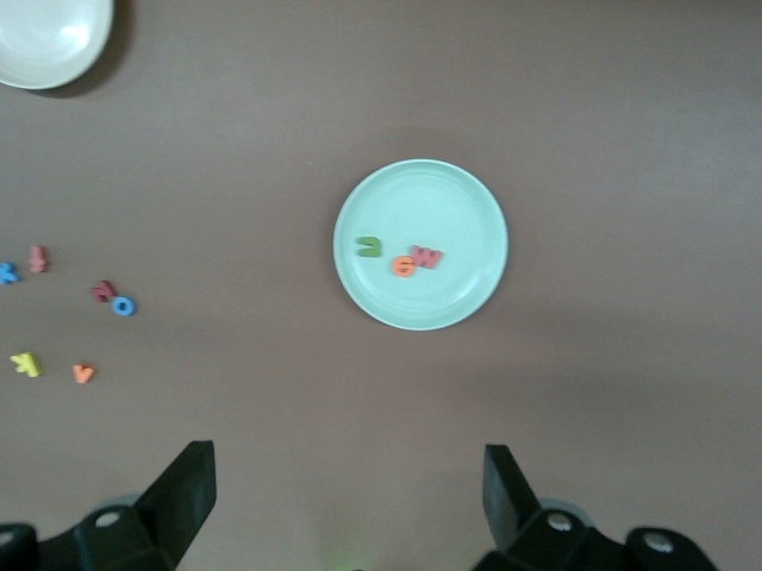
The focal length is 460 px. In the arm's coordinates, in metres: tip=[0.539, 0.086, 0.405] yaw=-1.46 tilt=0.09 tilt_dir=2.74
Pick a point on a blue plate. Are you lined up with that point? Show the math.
Blue plate: at (424, 202)
Spot straight below the gripper: (385, 273)
Error right in the picture ~ 0.047 m
Error up in the picture ~ 0.083 m
Picture right, in the arm's axes = (cos(yaw), sin(yaw)) = (cos(-1.46), sin(-1.46)) = (0.111, -0.994)
Picture up, in the arm's axes = (-sin(yaw), cos(yaw)) = (0.994, 0.111)
Move = error right * picture right + error up * picture up = 0.047 * (0.111, -0.994) + 0.083 * (0.994, 0.111) = (0.088, -0.038) m
New position = tip + move = (0.539, 0.086) + (0.088, -0.038) = (0.627, 0.048) m
Length of the move = sqrt(0.088**2 + (-0.038)**2) = 0.096 m
Lined up (within 0.02 m)? 0.096 >= 0.02, so no
